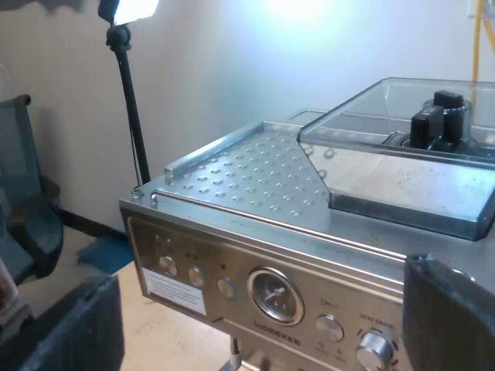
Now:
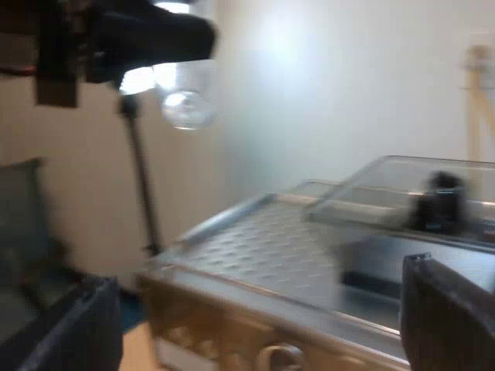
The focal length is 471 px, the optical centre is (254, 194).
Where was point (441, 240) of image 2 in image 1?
[442, 158]
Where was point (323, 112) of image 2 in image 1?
[322, 41]
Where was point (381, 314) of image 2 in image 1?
[375, 238]
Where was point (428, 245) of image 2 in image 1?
[425, 163]
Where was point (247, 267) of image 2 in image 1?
[236, 195]
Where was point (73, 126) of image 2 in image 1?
[62, 61]
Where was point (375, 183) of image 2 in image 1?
[373, 106]
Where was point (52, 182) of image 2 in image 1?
[45, 121]
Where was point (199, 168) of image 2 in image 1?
[194, 104]
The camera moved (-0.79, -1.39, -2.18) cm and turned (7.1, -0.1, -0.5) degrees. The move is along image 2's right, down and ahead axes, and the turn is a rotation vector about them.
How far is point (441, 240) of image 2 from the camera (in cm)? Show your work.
Match in image 1: (442, 158)
Lens distortion: small
Corrected for the turn = (442, 158) rotated by (-7.1, 0.1, 0.5) degrees = (443, 218)
Disparity in y = 218 - 240 = -22 px
Pixels from centre = 218 - 194 = 24 px
Depth = (focal length * move down - pixels from centre * move ahead) / disparity = (471 * (-1.39) - 24 * (-2.18)) / (-22) = (-654.69 - (-52.32)) / (-22) = -602.37 / (-22) = 27.4 cm
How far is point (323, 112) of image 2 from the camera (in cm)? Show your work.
Match in image 1: (322, 41)
Lens distortion: small
Corrected for the turn = (322, 41) rotated by (-7.1, 0.1, 0.5) degrees = (322, 104)
Disparity in y = 104 - 112 = -8 px, too small to triangulate
Estimated depth ≈ 123.3 cm
